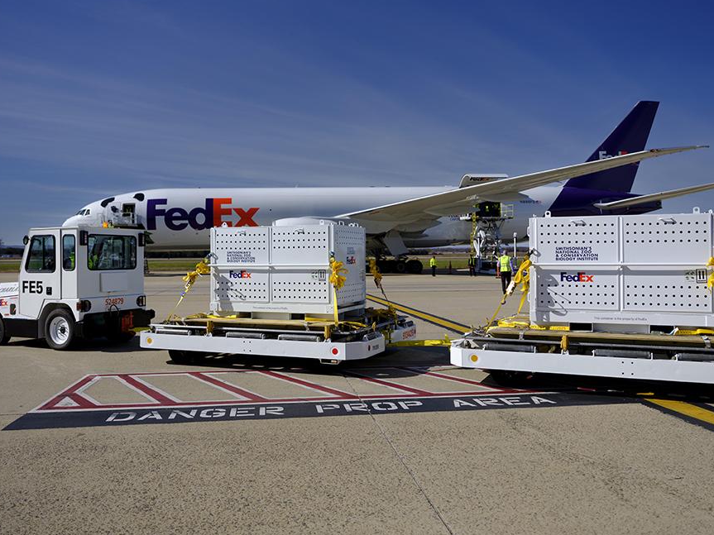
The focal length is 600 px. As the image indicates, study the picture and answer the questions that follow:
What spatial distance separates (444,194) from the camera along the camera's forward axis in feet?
95.0

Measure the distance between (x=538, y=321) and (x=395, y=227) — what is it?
86.6 ft

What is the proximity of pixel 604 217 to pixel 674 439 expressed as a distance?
335cm

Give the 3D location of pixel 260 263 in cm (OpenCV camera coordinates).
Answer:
(-160, -7, 988)

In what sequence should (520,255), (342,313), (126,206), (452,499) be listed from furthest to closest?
(520,255), (126,206), (342,313), (452,499)

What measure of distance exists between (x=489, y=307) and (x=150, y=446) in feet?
45.8

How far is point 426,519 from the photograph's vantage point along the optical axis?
4.18m

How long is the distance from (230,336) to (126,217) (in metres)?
26.4

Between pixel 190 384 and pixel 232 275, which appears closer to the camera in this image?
pixel 190 384

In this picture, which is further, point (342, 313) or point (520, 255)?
point (520, 255)

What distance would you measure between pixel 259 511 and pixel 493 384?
15.6 ft

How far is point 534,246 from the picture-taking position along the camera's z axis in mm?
8278

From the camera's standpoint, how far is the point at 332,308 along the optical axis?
31.0ft

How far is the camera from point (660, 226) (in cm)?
782

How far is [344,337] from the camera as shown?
29.3 ft

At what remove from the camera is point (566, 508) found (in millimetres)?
4335

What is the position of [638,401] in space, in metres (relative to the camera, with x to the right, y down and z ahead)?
(3.45, 1.64, 7.31)

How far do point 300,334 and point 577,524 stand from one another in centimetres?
550

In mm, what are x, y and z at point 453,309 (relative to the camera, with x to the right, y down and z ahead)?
(2878, 1253, 17729)

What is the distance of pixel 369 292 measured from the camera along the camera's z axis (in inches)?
955

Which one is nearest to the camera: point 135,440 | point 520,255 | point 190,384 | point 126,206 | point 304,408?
point 135,440

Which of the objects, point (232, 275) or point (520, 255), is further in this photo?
point (520, 255)

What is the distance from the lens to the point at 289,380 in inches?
340
